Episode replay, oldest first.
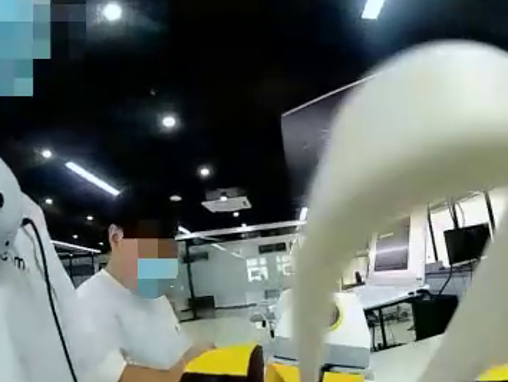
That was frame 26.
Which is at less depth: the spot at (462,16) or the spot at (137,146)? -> the spot at (462,16)
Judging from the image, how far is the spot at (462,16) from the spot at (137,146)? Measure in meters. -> 4.0 meters
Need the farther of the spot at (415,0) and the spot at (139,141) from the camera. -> the spot at (139,141)
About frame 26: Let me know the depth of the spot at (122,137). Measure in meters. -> 3.7 meters
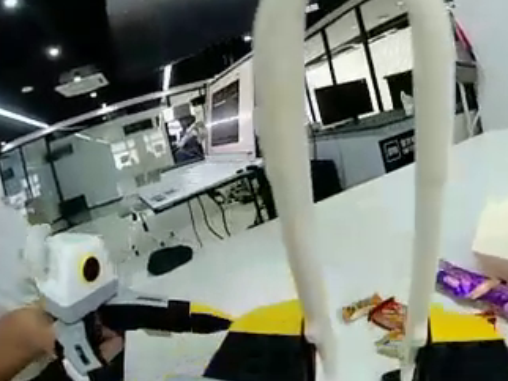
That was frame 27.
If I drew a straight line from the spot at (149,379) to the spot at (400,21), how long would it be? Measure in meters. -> 4.6 meters
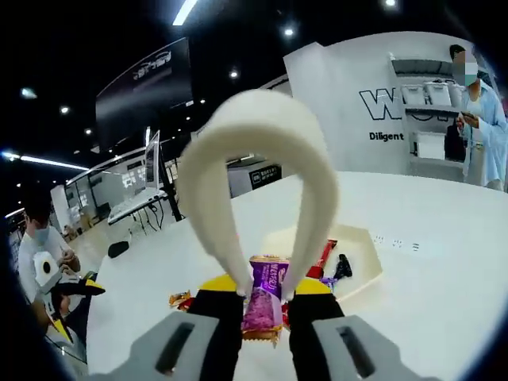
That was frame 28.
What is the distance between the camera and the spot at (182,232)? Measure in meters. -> 0.5 meters
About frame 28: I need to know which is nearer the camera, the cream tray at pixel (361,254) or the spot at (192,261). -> the cream tray at pixel (361,254)
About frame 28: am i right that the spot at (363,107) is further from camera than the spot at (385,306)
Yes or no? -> yes
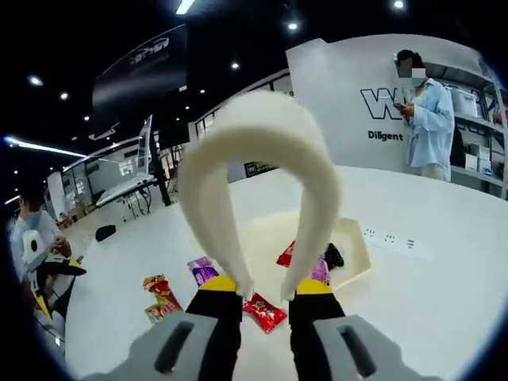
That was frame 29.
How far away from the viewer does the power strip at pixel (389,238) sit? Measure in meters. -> 0.2 meters
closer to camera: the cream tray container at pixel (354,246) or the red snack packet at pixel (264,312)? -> the red snack packet
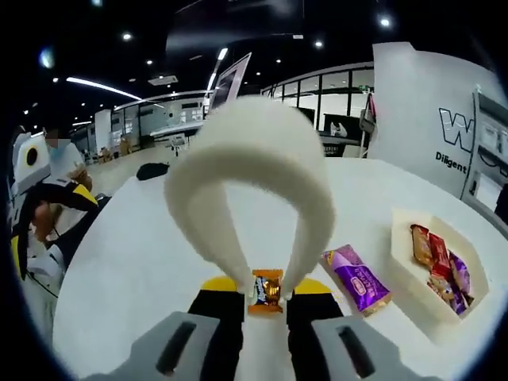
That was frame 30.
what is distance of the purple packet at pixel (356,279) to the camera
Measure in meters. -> 0.1 meters
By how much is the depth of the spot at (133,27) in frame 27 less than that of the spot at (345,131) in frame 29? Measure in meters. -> 1.3 meters
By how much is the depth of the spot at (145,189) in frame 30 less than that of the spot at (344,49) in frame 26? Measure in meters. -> 2.2 meters
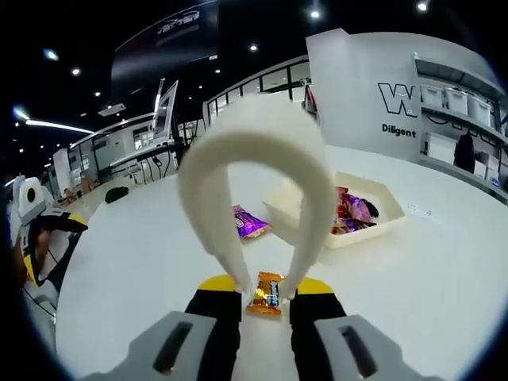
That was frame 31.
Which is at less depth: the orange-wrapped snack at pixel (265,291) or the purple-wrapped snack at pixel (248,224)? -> the orange-wrapped snack
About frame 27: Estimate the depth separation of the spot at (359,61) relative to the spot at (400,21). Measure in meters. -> 0.8 meters
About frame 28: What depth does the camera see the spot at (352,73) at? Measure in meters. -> 1.6 meters
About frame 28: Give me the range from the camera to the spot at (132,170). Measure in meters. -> 4.1 meters
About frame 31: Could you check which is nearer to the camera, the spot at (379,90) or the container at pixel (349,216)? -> the container at pixel (349,216)
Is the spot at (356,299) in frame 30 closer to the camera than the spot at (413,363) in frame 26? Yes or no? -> yes
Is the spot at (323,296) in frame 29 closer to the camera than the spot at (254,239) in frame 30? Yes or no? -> yes
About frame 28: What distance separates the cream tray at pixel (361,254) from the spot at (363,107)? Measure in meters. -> 2.4 meters
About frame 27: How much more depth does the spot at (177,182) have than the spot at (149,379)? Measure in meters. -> 0.5 meters
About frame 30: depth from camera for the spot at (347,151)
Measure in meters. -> 2.0 meters
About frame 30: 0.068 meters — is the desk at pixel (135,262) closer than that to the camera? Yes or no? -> no
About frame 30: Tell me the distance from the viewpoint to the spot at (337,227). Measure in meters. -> 0.2 meters
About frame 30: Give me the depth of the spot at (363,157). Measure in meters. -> 2.1 meters
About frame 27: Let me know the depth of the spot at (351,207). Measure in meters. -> 0.7 meters
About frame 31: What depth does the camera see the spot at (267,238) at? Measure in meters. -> 0.2 meters
